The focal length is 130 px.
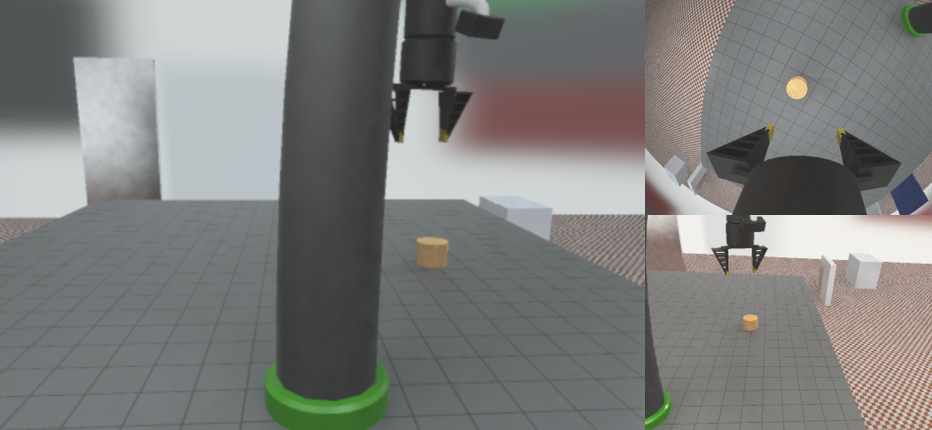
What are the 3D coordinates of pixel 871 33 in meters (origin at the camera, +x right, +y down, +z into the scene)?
(0.177, -0.165, 0.220)

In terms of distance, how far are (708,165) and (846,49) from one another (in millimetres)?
647

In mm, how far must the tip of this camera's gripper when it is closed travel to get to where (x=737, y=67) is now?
242

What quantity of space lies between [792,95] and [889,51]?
0.251 m

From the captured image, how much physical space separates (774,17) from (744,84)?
169 millimetres

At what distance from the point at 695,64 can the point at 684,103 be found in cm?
62.3

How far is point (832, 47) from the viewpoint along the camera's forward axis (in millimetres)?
248

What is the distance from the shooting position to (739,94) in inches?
12.65

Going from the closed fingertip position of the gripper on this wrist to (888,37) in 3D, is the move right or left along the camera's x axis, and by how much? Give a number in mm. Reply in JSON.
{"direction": "right", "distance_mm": 207}

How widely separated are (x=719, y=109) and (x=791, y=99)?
21.2 cm

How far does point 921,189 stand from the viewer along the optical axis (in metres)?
1.062

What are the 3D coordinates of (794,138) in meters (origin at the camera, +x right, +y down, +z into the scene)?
(0.014, 0.084, 0.350)

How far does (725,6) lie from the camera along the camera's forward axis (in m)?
0.961

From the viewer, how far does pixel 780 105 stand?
31.7 cm

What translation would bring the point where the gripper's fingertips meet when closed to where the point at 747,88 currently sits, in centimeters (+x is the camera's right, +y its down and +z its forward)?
(-11.8, -7.2, 17.0)

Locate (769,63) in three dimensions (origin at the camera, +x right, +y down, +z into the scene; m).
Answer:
(-0.043, -0.097, 0.282)

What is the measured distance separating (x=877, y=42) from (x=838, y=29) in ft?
0.315

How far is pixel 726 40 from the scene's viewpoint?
0.889ft

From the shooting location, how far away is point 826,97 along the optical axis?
0.294 metres

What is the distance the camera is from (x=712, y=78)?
1.031ft

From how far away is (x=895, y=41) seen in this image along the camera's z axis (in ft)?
0.695
